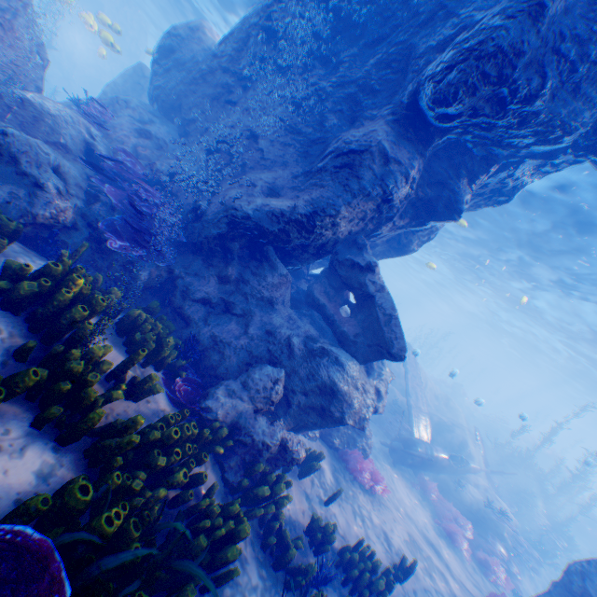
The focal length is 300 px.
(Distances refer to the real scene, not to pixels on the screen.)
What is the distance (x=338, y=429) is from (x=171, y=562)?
749 cm

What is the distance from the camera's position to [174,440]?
4113mm

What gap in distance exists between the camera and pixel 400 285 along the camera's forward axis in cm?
7950

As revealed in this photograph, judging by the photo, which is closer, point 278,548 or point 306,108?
point 278,548

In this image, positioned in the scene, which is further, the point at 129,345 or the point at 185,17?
the point at 185,17

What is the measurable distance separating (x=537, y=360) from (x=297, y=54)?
48.8 m

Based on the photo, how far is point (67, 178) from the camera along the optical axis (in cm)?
618

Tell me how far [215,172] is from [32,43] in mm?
5785

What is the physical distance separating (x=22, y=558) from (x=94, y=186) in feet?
25.0

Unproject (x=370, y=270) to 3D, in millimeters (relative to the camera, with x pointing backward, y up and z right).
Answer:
(-7184, 685, 1740)

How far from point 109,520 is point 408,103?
832 cm

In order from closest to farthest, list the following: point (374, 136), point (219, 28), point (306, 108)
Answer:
point (374, 136) → point (306, 108) → point (219, 28)

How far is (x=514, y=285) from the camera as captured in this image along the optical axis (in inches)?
950

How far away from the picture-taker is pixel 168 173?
8695 mm

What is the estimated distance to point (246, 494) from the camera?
5016 millimetres

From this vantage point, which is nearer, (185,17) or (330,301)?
(330,301)

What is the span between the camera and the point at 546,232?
15188 mm

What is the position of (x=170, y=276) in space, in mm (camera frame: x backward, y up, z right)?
(-7012, 515, -3013)

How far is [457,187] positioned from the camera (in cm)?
752

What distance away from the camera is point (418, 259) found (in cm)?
3981

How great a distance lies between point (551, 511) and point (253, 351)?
2853 cm

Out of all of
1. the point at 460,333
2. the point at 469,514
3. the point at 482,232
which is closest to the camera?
the point at 469,514

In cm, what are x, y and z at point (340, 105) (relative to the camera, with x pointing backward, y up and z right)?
(-769, 496, 109)
